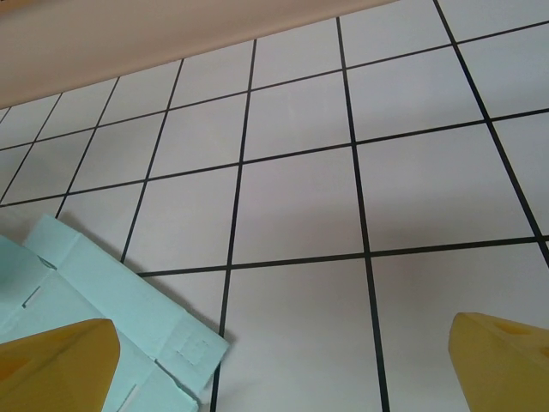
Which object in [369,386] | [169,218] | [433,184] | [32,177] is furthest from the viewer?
[32,177]

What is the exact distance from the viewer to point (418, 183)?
0.243 m

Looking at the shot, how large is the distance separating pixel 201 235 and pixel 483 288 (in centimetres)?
19.9

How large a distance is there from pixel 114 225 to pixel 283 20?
310mm

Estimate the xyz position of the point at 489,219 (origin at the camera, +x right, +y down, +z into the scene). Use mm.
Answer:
(137, 6, 214)

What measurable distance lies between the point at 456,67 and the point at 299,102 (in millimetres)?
140

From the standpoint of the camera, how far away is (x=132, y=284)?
0.880 feet

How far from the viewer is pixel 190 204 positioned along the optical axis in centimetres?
29.6

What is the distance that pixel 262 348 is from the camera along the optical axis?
0.697 feet

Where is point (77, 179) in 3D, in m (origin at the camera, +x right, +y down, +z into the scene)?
(-0.214, -0.032, 0.366)

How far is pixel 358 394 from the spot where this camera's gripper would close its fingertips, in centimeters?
12.1

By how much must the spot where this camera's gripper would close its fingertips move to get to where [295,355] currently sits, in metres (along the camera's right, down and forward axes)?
(0.011, 0.054, 0.111)

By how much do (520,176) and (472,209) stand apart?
4.0 centimetres

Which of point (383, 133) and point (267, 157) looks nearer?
point (383, 133)

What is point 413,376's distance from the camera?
0.181 meters

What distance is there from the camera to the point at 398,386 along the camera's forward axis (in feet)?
0.593

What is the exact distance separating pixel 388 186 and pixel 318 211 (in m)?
0.054

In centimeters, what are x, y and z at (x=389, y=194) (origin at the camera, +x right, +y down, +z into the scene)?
(8.3, -1.1, 24.5)

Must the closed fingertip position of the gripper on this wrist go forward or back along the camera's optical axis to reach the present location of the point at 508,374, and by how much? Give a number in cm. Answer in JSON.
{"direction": "back", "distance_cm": 2.2}

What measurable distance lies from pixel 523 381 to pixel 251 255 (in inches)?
7.71

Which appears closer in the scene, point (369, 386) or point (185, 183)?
point (369, 386)

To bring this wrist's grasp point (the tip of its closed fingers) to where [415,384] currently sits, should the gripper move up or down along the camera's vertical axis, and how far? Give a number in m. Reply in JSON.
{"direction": "down", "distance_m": 0.059}

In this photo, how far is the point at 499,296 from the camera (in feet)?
0.621

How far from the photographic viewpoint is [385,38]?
340mm

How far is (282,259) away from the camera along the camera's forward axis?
0.793 ft

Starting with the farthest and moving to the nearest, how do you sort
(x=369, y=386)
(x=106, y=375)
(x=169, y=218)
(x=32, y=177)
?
(x=32, y=177), (x=169, y=218), (x=369, y=386), (x=106, y=375)

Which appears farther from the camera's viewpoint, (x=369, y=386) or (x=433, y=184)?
(x=433, y=184)
